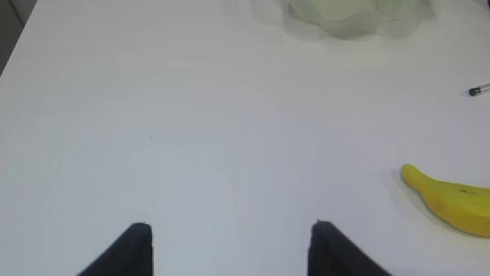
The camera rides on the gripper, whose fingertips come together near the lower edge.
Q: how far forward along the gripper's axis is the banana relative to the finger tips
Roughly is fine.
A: 0.20 meters.
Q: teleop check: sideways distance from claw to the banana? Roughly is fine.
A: Right: 0.19 meters.
